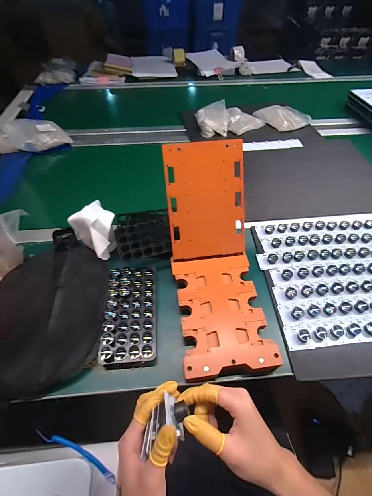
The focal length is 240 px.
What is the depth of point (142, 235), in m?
0.56
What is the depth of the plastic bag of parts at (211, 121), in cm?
94.5
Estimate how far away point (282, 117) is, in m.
0.96
